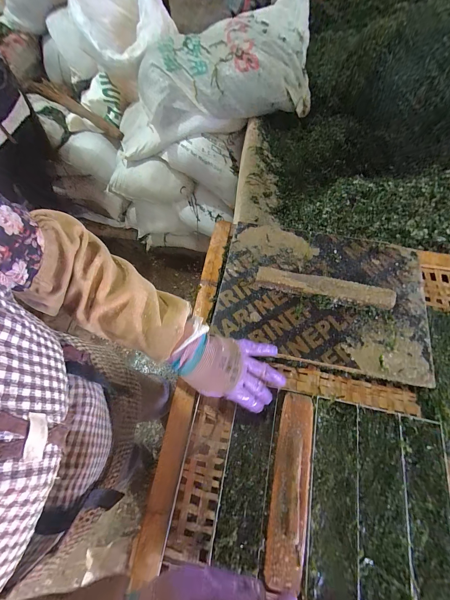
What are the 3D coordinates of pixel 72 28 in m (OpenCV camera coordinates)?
(-0.652, -1.154, 1.127)

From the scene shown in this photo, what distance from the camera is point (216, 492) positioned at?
0.38m

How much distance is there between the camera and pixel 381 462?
1.244ft

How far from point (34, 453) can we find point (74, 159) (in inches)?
58.11

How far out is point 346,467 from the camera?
0.37 metres

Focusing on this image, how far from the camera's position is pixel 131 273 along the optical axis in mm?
372

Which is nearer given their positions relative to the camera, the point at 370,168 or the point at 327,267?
the point at 327,267

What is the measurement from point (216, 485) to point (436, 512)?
29.8cm

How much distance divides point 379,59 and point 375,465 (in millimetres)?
1096

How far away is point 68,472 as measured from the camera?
0.29 metres

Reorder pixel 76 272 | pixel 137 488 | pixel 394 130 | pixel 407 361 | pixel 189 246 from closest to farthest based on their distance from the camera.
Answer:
pixel 76 272, pixel 407 361, pixel 394 130, pixel 137 488, pixel 189 246

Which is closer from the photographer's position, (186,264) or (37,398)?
(37,398)

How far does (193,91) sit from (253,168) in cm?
38.1

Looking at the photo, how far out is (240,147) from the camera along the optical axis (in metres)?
1.09

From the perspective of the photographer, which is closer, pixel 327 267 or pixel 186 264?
pixel 327 267

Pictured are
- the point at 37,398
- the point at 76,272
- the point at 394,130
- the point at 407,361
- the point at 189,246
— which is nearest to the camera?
the point at 37,398

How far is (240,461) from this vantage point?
37.2 cm

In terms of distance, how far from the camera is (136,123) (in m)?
1.13

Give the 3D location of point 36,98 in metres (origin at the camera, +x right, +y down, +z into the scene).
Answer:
(-0.920, -0.977, 1.268)

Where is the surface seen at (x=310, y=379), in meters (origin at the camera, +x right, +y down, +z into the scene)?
(0.145, 0.137, 0.445)

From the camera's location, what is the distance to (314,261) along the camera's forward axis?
525 mm

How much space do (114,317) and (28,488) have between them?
0.662ft

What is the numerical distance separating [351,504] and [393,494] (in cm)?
6.2
